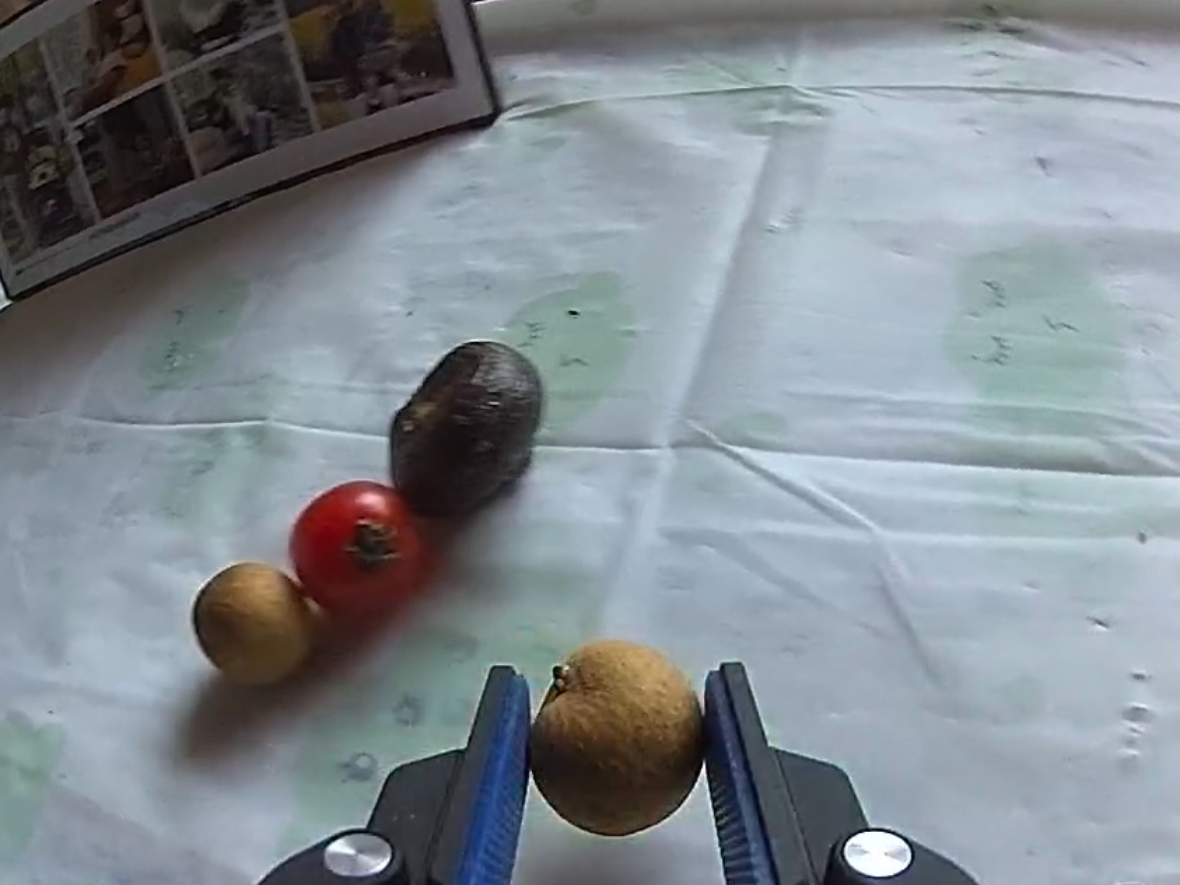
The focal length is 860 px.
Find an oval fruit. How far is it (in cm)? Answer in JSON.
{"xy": [620, 720], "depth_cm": 11.3}
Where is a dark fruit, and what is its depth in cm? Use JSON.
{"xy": [465, 429], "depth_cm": 17.4}
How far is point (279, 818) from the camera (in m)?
0.147
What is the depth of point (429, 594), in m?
0.178
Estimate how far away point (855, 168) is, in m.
0.256
